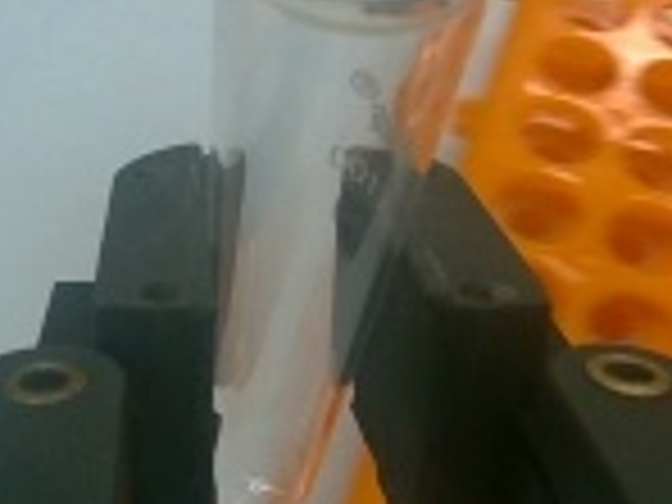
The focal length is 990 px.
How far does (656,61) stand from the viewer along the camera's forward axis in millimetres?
236

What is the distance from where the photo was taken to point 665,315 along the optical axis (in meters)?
0.194

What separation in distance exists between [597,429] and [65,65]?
25.1 cm

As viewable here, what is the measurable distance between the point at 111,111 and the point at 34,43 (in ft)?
0.129

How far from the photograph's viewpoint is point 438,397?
0.258 feet

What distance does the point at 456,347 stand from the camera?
0.077 meters

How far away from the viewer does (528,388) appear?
0.262ft

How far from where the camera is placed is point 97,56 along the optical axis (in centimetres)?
29.4

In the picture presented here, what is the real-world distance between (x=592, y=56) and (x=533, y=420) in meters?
0.174

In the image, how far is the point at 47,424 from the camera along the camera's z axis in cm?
6.6

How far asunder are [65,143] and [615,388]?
0.731 ft

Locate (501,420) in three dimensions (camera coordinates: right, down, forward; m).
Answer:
(0.013, 0.013, 0.080)

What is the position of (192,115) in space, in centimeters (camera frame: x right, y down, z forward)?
(-4.2, -3.9, 28.2)

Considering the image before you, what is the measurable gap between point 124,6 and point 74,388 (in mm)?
258

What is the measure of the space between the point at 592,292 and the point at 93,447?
146 mm

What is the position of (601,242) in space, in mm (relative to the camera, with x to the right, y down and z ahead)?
(52, -2, 203)

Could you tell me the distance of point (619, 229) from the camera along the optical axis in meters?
0.206

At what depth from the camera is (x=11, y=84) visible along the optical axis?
11.24 inches
